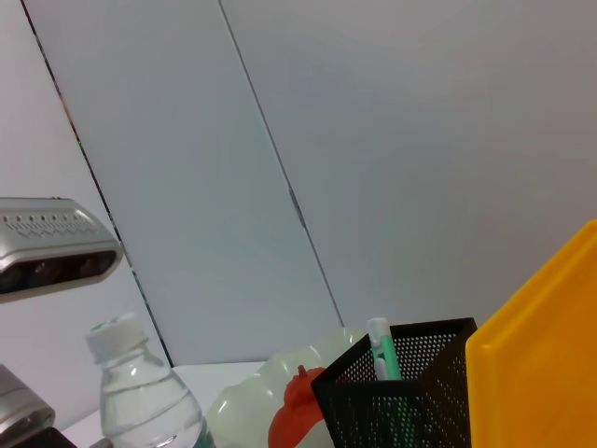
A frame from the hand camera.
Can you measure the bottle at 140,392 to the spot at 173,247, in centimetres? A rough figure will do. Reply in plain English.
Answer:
Best guess: 54 centimetres.
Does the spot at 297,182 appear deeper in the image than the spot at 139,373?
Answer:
yep
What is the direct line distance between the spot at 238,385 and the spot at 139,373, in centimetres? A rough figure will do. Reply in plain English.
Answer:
Straight line: 22 centimetres.
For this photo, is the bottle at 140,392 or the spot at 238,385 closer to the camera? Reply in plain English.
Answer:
Should be the bottle at 140,392.
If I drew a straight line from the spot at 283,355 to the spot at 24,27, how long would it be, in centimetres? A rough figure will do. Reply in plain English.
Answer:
My estimate is 71 centimetres.
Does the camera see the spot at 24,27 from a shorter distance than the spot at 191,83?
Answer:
nope
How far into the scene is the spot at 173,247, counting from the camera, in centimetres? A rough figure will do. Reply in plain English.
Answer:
Approximately 86 centimetres.
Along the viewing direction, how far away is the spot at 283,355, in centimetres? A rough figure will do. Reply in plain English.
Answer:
Around 58 centimetres.
